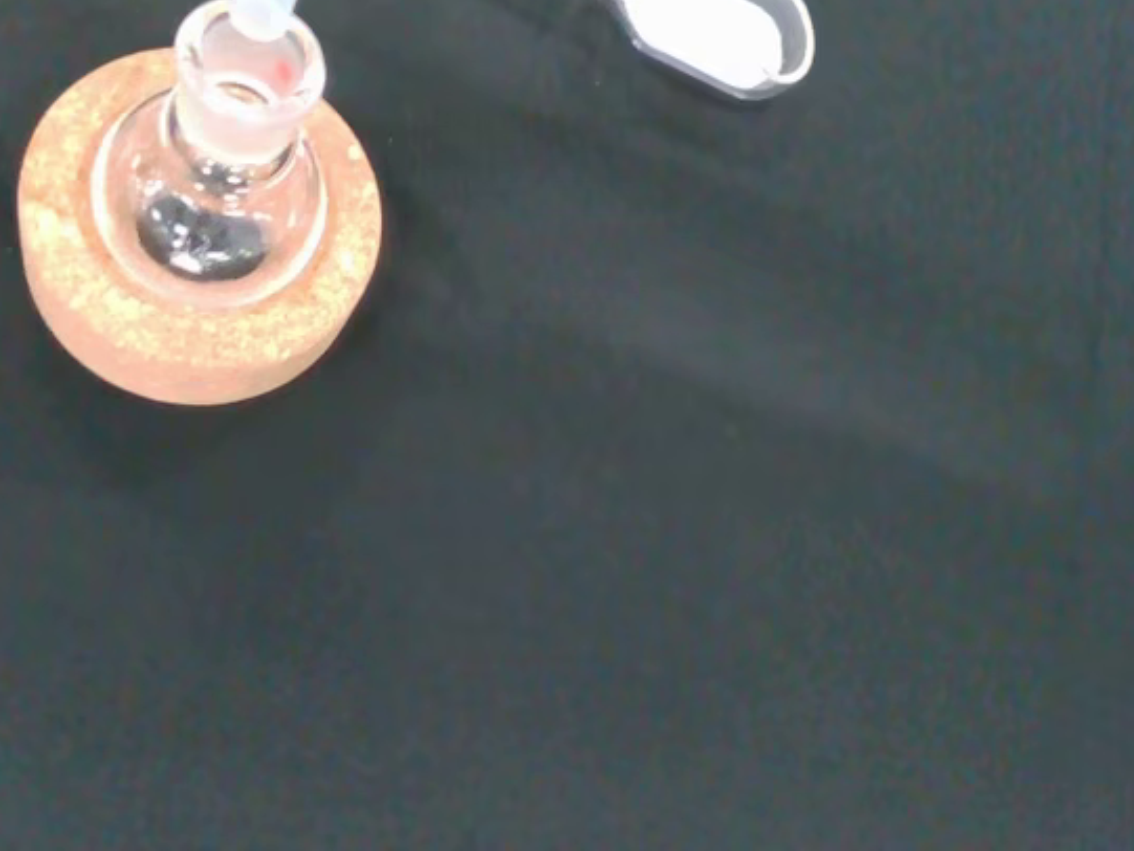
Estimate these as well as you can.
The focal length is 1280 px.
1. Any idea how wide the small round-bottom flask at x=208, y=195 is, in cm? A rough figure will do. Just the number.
5
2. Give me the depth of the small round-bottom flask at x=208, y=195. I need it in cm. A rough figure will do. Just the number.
26
